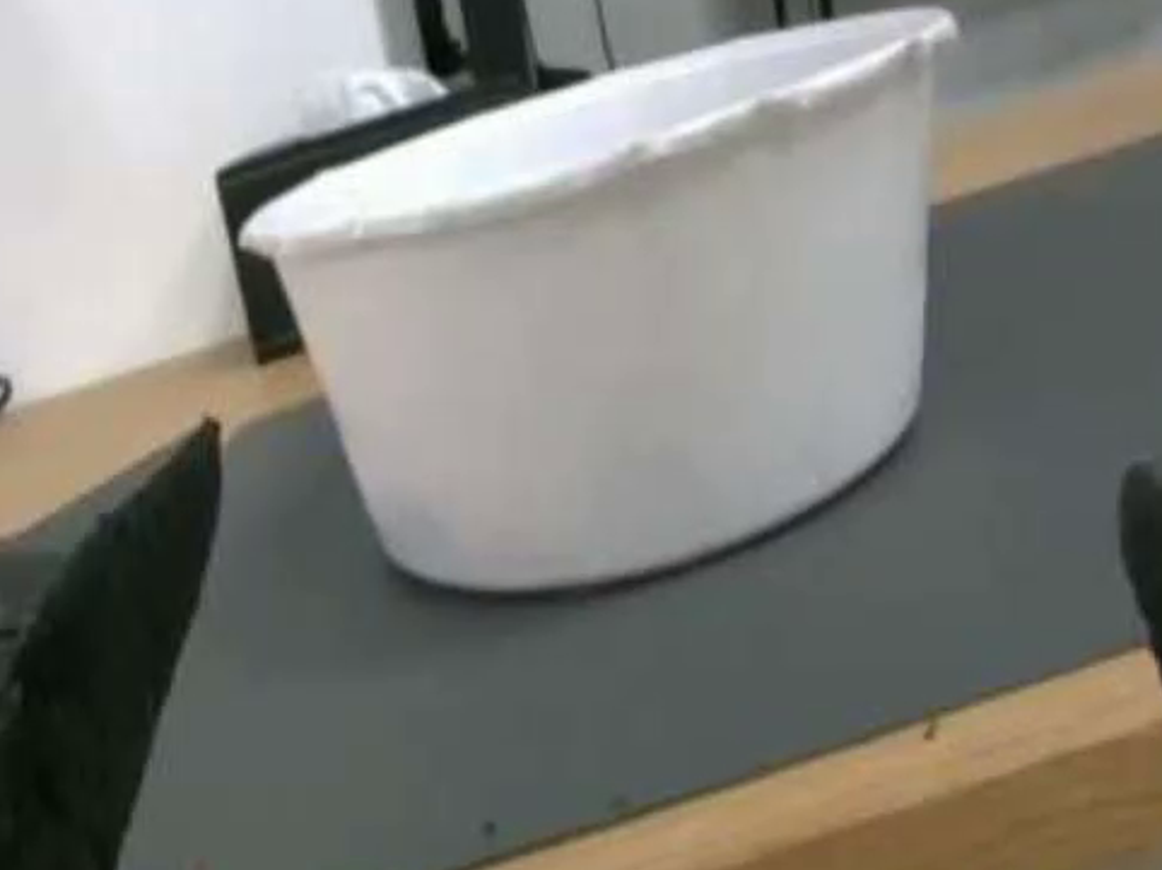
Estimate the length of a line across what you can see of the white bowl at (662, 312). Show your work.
Physical span ≈ 17.7 cm
Edge pixels: (335, 416), (926, 230)
Span in pixels = √((926 - 335)² + (416 - 230)²) = 620 px
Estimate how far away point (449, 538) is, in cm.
33.6
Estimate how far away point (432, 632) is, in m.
0.339
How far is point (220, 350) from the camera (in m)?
0.827
